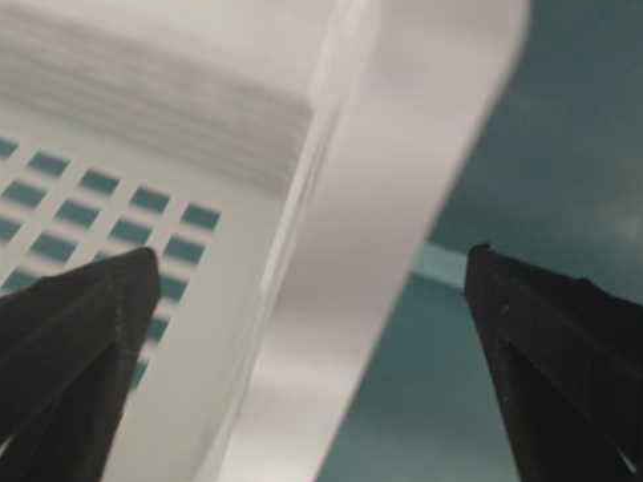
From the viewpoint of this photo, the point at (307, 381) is 0.156 m away.
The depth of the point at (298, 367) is 0.154 m.
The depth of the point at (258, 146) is 0.264 m.
